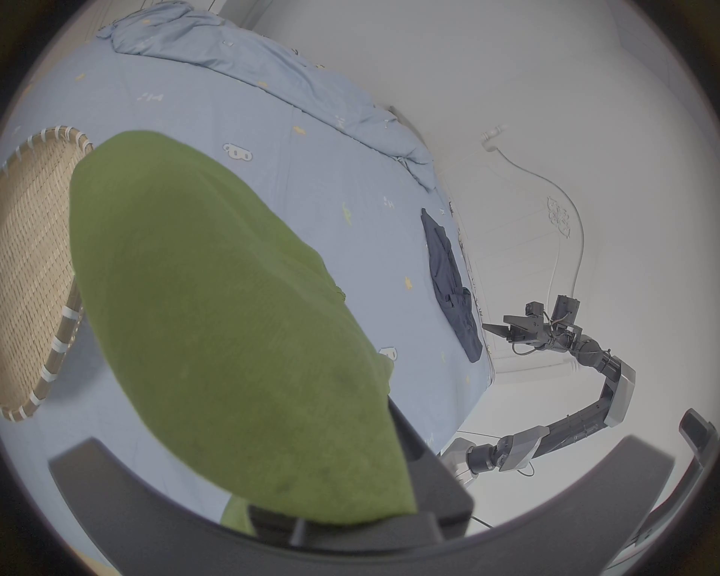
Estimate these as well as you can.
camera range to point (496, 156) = 88 cm
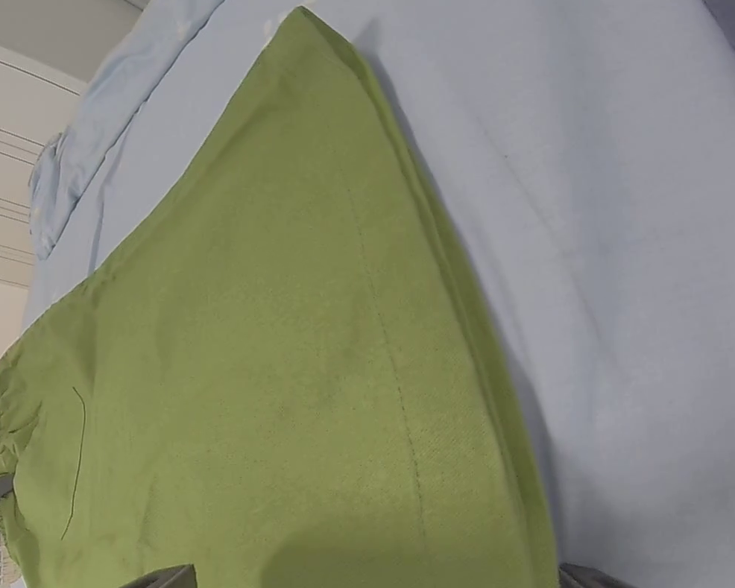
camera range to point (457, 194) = 11 cm
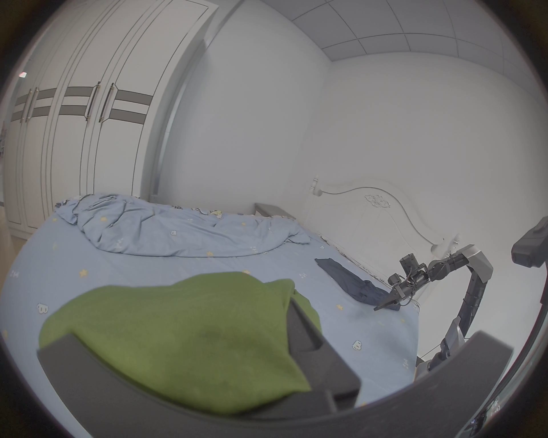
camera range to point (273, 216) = 147 cm
